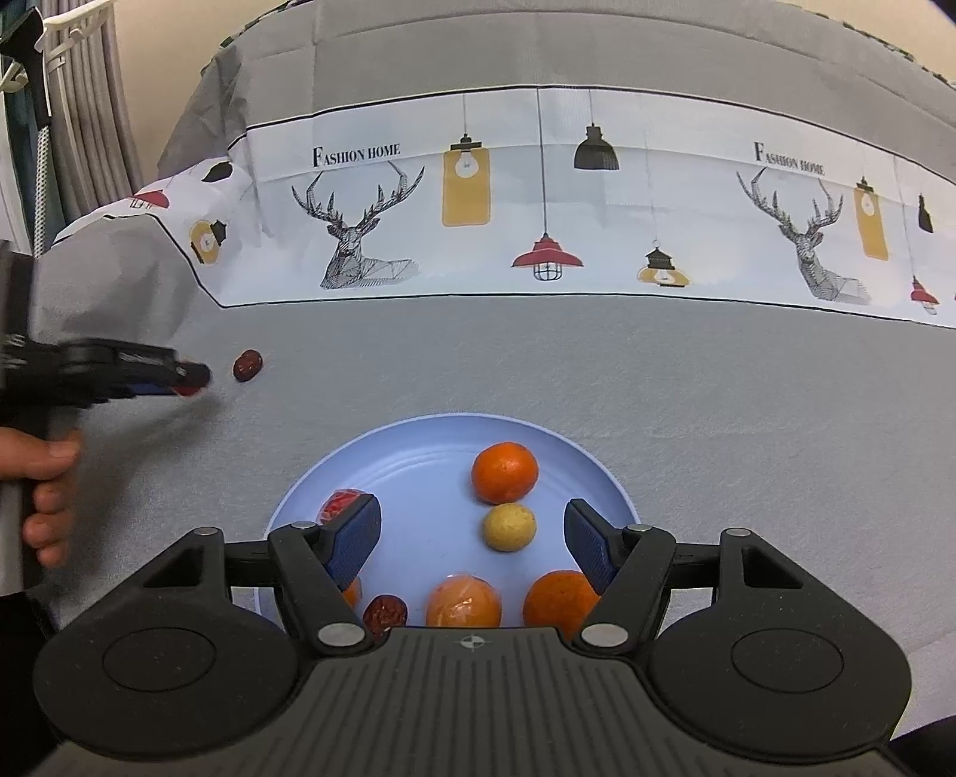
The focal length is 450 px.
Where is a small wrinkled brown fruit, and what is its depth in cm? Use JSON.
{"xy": [386, 611], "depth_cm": 19.3}
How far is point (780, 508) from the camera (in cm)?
23.3
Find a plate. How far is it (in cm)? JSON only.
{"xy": [416, 462], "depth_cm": 28.4}
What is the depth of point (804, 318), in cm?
40.5
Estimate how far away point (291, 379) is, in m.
0.38
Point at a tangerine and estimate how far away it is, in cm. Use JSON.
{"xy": [506, 468], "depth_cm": 24.4}
